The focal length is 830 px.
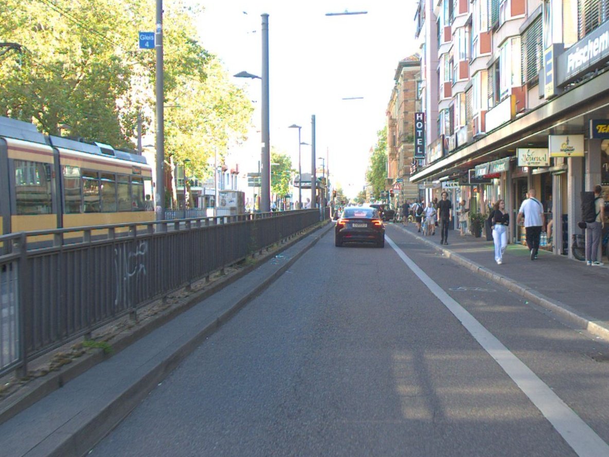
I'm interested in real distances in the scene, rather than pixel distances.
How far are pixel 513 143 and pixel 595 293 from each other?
32.5ft

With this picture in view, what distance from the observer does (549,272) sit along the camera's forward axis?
740 inches

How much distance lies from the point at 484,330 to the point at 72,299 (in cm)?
578

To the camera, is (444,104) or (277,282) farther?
(444,104)

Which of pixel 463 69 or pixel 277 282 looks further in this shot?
pixel 463 69

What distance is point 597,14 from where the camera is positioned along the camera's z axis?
17667 mm

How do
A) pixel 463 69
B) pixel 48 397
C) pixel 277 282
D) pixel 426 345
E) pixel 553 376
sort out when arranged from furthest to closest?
pixel 463 69 > pixel 277 282 > pixel 426 345 > pixel 553 376 > pixel 48 397

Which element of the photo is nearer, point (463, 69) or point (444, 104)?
point (463, 69)

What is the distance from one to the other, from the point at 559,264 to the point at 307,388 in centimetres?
1506

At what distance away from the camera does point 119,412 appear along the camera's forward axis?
5772 mm

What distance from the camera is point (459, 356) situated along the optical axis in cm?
876

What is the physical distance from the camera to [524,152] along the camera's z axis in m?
25.9

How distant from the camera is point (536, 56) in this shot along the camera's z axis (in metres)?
23.6

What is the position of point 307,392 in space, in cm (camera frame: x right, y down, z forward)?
(3, 130, 699)

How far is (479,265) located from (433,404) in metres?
15.6

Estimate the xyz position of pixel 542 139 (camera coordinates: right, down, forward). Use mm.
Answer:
(6636, -2357, 22814)

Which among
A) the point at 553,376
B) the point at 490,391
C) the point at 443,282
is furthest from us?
the point at 443,282

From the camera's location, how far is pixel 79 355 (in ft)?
23.6

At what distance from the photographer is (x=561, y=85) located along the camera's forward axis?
16.8m

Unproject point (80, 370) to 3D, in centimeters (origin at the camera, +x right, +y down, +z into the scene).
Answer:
(-172, 104, 659)

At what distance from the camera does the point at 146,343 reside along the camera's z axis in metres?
8.36

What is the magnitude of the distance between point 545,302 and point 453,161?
2396 cm

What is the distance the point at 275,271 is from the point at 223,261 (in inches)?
184
